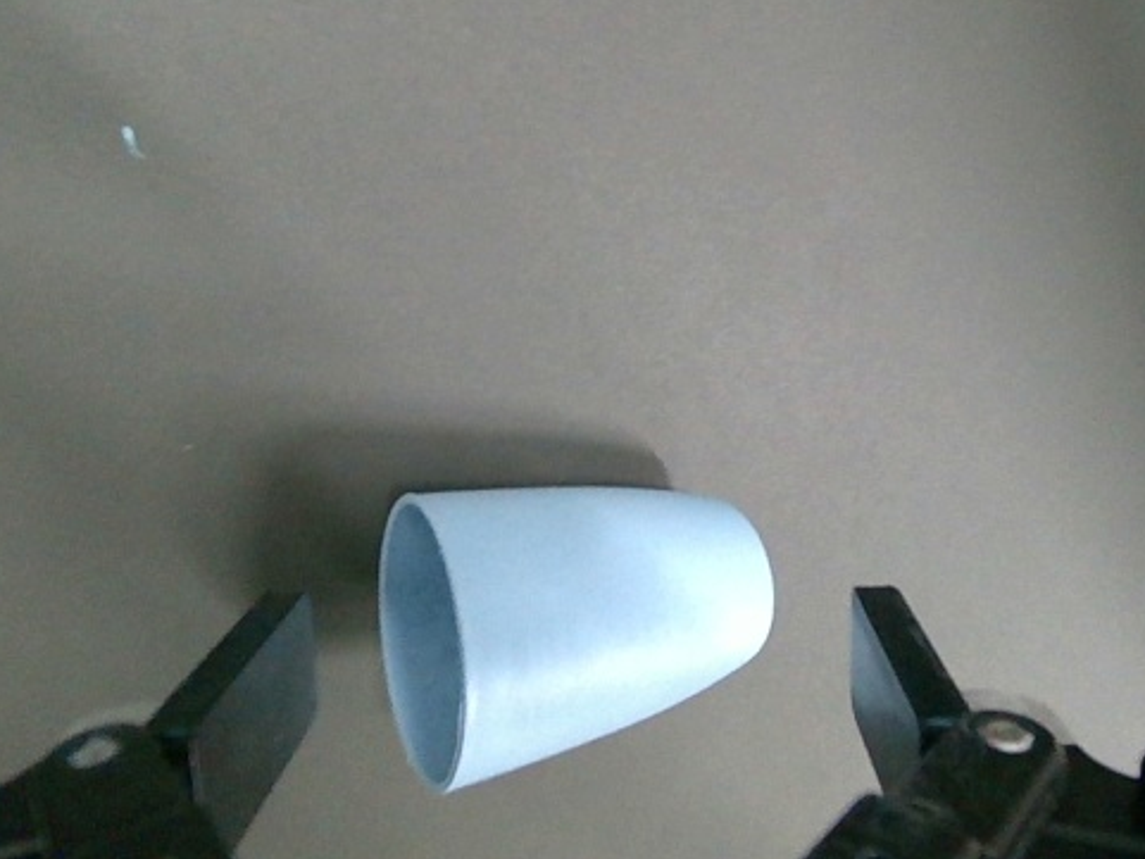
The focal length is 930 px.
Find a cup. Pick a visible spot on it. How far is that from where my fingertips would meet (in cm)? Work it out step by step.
Where the fingertips would meet: pixel (585, 649), depth ≈ 16.4 cm
Cup: pixel (577, 624), depth ≈ 24.2 cm
Ahead = object depth − fingertip depth = 24.2 − 16.4 = 7.8 cm
Right of the fingertips ≈ -0.7 cm
Down from the fingertips ≈ 2.3 cm
Total distance = √(ahead² + right² + down²) = √(7.8² + (-0.7)² + 2.3²) = 8.2 cm
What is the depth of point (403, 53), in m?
0.25
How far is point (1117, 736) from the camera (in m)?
0.50
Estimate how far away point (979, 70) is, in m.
0.33
